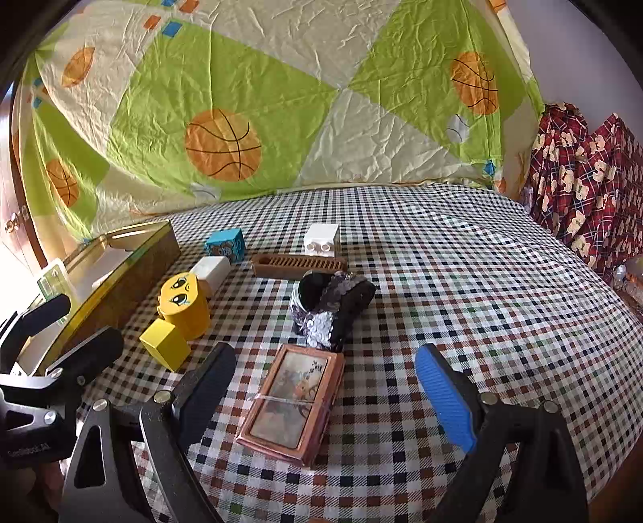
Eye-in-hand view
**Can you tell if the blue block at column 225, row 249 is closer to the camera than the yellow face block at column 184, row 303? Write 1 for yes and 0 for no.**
0

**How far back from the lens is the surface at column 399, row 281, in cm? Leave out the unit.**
22.8

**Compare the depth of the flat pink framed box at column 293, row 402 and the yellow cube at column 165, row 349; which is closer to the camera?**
flat pink framed box

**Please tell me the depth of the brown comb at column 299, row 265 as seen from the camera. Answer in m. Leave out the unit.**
0.237

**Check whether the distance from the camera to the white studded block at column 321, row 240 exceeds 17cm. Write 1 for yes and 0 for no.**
1

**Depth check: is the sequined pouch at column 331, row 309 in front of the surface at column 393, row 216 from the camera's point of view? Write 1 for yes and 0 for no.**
1

